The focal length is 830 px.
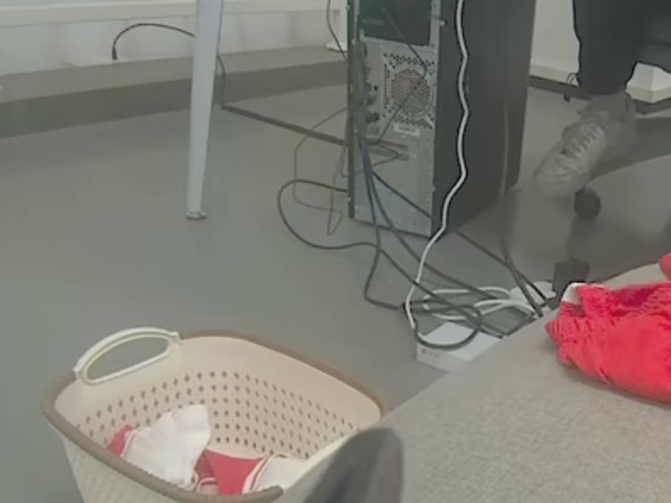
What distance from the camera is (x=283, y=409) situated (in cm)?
97.3

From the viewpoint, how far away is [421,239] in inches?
68.97

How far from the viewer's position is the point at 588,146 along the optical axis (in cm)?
189.2

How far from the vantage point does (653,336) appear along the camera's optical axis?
435mm

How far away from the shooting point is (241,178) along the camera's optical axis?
2.174 m

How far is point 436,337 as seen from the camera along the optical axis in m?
1.298

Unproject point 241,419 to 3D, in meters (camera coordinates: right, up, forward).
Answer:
(-0.107, -0.195, 1.012)

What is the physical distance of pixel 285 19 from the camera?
10.794 ft

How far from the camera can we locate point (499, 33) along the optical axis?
181.2 centimetres

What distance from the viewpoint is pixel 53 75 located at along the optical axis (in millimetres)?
2737

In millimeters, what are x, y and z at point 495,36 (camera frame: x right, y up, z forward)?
(335, 451, 1818)

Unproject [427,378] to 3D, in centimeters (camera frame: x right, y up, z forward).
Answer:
(12.9, -18.4, 122.7)
